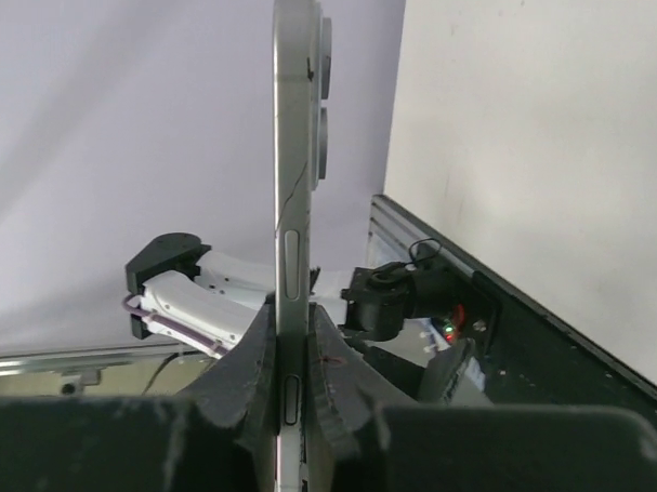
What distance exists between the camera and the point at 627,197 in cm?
37.2

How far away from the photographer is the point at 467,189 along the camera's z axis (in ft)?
1.921

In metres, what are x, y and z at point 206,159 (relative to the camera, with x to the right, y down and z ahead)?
(-0.210, -0.148, 0.789)

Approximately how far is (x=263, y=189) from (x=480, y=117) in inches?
15.95

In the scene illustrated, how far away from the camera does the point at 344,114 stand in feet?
2.675

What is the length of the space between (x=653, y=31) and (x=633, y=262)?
6.56 inches

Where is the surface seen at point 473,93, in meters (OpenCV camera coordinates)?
(0.171, -0.181, 0.567)

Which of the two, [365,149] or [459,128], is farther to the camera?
[365,149]

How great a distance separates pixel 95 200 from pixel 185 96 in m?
0.234

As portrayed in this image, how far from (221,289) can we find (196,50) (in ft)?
1.346

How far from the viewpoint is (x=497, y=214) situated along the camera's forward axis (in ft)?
1.736

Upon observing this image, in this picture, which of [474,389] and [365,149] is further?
[365,149]

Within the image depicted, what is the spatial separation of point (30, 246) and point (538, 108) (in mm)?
792

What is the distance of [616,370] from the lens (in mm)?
385

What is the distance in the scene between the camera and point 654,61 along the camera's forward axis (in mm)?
348

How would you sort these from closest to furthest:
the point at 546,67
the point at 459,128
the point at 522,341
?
the point at 546,67, the point at 522,341, the point at 459,128

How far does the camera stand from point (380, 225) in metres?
0.863

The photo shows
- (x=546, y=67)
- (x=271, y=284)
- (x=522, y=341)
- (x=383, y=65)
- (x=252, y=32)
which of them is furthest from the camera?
(x=383, y=65)

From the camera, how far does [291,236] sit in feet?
0.325

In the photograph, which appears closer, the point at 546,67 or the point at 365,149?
the point at 546,67

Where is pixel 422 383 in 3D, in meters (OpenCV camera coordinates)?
(0.062, 0.092, 0.314)

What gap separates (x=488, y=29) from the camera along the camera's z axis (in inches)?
21.01

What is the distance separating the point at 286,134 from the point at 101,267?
82.9 cm
